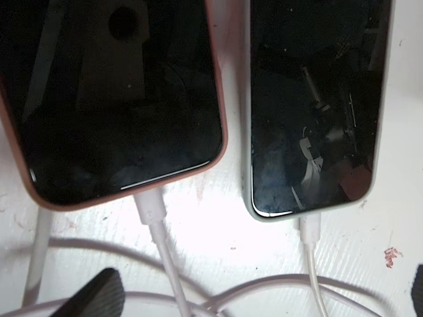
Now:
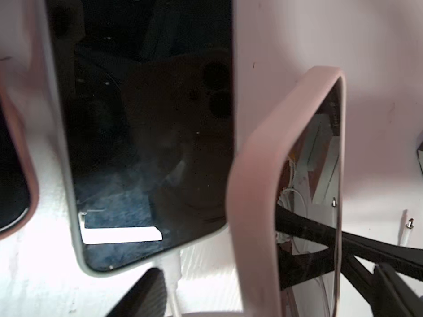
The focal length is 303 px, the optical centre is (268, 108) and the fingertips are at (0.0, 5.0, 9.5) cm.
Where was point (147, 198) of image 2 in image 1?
[302, 158]
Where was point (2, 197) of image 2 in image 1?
[205, 140]
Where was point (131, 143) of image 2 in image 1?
[295, 105]
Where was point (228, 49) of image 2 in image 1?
[386, 25]
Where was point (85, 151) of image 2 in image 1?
[263, 107]
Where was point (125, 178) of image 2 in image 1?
[288, 136]
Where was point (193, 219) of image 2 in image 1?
[335, 185]
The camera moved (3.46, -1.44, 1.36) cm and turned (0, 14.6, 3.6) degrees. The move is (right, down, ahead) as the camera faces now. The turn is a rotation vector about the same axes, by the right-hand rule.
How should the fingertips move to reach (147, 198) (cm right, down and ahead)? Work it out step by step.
Same point in image 1: (302, 158)
Lens distortion: small
Corrected for the turn = (302, 158) rotated by (0, -14.6, -3.6) degrees = (228, 158)
Parallax in x = 228 - 147 = 81 px
Pixels from centre = 228 - 268 = -40 px
Depth = (focal length * move right - pixels from centre * move ahead) / parallax = (303 * 3.46 - (-40) * 1.36) / 81 = (1048.38 - (-54.4)) / 81 = 1102.78 / 81 = 13.6 cm
Right of the camera ~ -5.4 cm
Down from the camera ~ 3.8 cm
Offset = (right, down, depth) - fingertips = (-5.4, 3.8, 13.6) - (0.0, 5.0, 9.5) = (-5.4, -1.2, 4.1) cm
Between the fingers? no
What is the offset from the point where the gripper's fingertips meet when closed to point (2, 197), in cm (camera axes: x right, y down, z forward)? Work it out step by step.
Same point in image 1: (205, 140)
Lens distortion: small
Corrected for the turn = (205, 140) rotated by (0, -14.6, -3.6) degrees = (120, 150)
Parallax in x = 120 - 2 = 118 px
Pixels from centre = 120 - 268 = -148 px
Depth = (focal length * move right - pixels from centre * move ahead) / parallax = (303 * 3.46 - (-148) * 1.36) / 118 = (1048.38 - (-201.28)) / 118 = 1249.66 / 118 = 10.6 cm
Right of the camera ~ -9.4 cm
Down from the camera ~ 2.9 cm
Offset = (right, down, depth) - fingertips = (-9.4, 2.9, 10.6) - (0.0, 5.0, 9.5) = (-9.4, -2.1, 1.1) cm
Between the fingers? no
